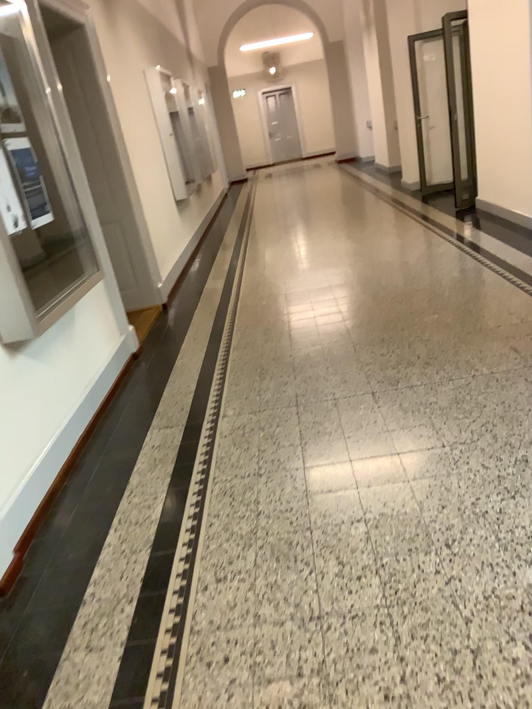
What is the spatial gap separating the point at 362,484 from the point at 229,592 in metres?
0.71

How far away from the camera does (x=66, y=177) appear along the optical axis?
329cm

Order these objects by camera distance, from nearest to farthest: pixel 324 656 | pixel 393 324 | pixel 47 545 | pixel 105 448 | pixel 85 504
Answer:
pixel 324 656
pixel 47 545
pixel 85 504
pixel 105 448
pixel 393 324

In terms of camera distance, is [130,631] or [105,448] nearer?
[130,631]

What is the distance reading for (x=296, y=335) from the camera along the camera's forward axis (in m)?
4.06

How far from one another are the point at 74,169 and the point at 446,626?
2.97 m

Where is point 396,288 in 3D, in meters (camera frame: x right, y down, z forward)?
(1.02, -0.51, 4.67)

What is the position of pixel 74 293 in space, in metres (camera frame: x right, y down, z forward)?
(-0.98, -0.30, 3.00)

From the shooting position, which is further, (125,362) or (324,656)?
(125,362)

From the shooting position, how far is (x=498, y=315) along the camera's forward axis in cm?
376

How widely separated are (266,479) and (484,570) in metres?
0.98

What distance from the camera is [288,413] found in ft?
10.0

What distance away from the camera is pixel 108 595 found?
2.02 meters

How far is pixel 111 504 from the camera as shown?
256 centimetres

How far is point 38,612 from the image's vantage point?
6.61 ft

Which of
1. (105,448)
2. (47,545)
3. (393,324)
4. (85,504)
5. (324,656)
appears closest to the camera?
(324,656)

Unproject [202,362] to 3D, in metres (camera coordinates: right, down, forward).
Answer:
(-0.43, 0.07, 3.96)

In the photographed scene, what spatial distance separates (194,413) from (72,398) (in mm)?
646

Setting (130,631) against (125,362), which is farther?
(125,362)

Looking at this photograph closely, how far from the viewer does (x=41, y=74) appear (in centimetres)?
310

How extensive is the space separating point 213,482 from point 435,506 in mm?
947

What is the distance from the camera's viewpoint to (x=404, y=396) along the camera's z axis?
2980 millimetres

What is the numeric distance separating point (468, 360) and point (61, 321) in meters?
2.16
